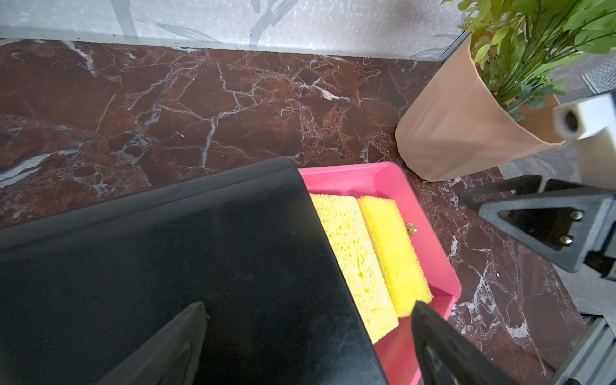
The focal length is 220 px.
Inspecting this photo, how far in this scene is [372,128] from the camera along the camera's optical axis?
17.85 inches

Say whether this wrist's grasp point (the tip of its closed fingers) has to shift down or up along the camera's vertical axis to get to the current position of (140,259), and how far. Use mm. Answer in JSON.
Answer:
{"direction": "up", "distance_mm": 21}

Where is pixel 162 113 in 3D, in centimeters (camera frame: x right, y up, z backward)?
(-21.0, 10.7, -31.3)

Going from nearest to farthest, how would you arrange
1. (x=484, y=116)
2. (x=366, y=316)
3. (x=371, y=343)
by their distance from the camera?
1. (x=371, y=343)
2. (x=366, y=316)
3. (x=484, y=116)

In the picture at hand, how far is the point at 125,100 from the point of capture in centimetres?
30.2

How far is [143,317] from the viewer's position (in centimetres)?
9.1

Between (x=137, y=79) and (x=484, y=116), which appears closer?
(x=484, y=116)

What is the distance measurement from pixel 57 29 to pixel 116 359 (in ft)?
1.502

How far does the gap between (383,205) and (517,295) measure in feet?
1.390

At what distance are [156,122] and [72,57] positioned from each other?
5.40 inches

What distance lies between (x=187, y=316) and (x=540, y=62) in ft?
1.488

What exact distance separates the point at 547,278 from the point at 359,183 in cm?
55.4

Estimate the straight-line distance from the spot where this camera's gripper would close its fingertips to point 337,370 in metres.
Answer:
0.044

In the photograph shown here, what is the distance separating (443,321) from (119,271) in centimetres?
13.4

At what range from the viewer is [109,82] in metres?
0.302

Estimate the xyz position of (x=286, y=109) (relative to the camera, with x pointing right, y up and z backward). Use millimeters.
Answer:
(-37, 140, -391)

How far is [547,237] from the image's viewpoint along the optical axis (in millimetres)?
202

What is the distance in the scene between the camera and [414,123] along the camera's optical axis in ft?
1.308

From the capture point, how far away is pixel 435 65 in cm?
63.3

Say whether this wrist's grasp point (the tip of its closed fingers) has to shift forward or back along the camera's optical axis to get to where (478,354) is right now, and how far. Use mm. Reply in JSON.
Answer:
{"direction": "back", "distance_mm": 31}

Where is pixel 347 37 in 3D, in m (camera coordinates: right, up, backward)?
(0.096, 0.339, -0.505)

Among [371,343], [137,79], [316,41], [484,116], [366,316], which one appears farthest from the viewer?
[316,41]

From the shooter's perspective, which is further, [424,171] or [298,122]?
[424,171]

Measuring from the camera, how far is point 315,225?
13.4cm

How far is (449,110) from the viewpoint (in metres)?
0.328

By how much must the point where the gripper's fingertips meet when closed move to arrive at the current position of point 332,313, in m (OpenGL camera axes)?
(0.014, -0.013, -0.025)
